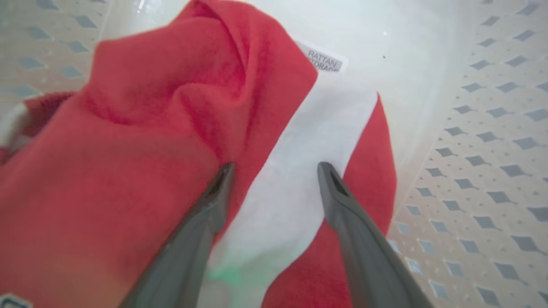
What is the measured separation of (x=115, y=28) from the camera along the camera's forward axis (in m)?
0.11

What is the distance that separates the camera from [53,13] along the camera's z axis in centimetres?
8.2

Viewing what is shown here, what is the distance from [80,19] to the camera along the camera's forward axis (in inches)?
3.66

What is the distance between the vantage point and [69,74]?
9.9 cm

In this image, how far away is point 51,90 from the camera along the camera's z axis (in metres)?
0.09

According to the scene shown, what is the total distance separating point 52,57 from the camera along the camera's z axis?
0.293 feet

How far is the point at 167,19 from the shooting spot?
0.12 m

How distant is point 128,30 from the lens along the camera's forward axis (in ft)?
0.36
